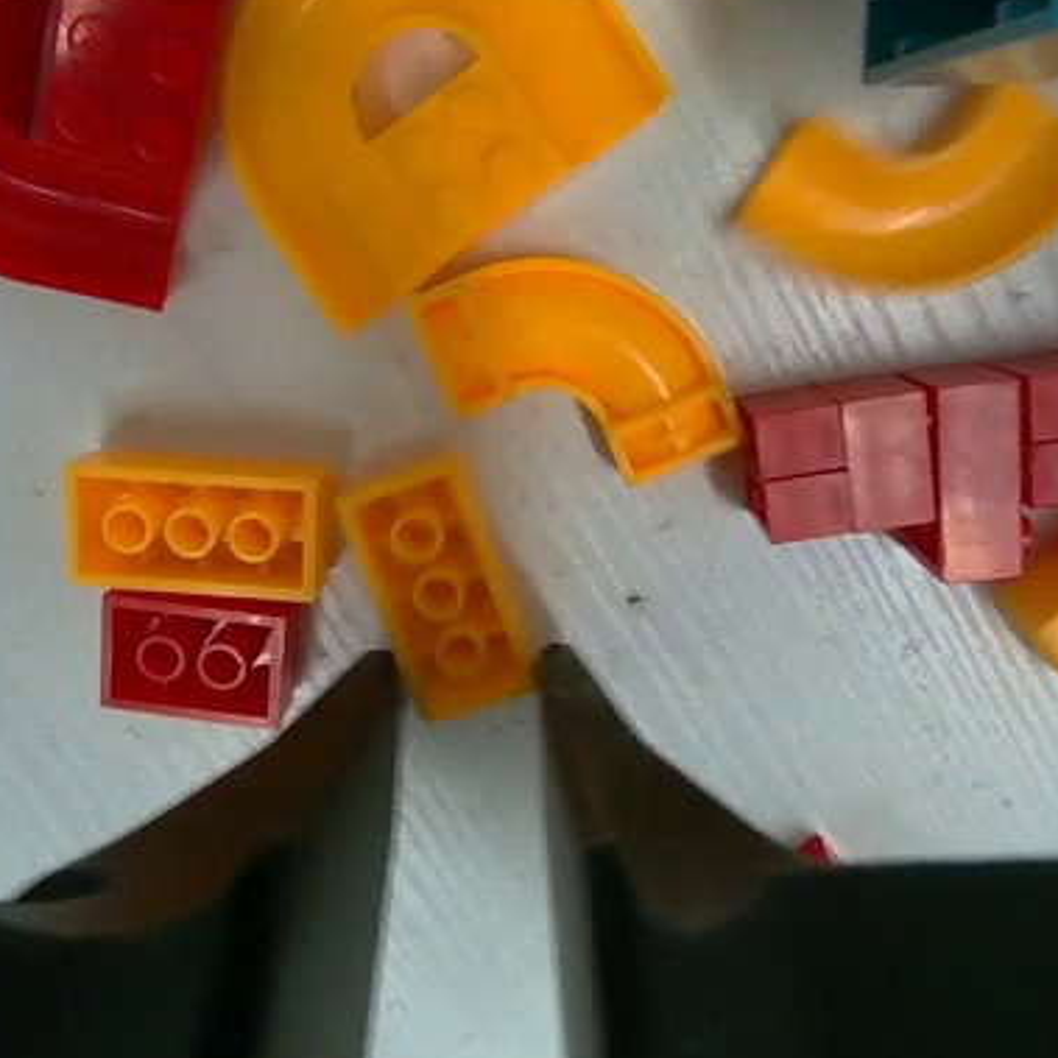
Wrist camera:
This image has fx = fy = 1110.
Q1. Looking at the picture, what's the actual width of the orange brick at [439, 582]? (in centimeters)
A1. about 1.7 cm

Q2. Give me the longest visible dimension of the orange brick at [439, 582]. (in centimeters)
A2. about 3.4 cm

